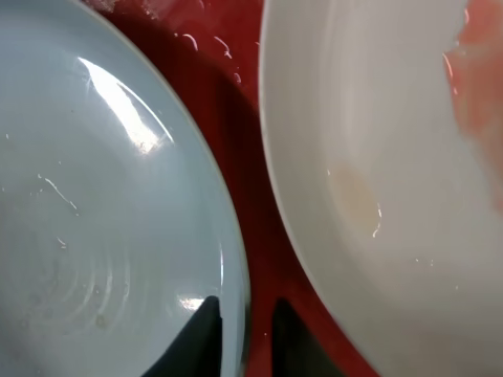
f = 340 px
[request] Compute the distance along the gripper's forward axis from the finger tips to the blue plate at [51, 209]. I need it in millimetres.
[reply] approximately 34 mm
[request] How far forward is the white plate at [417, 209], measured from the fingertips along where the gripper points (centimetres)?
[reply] approximately 0.8 cm
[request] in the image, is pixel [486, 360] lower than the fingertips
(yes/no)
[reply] yes
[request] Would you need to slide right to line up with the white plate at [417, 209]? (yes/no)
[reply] yes
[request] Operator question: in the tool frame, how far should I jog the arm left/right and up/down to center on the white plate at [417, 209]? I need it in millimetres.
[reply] 46 mm to the right / 28 mm up
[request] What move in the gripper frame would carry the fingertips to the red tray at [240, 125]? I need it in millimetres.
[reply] 2 mm to the left / 46 mm up / 26 mm forward
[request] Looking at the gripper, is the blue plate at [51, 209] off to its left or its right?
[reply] left
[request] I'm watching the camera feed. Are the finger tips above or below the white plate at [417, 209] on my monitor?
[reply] below
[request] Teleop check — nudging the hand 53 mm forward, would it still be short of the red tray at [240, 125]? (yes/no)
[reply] no
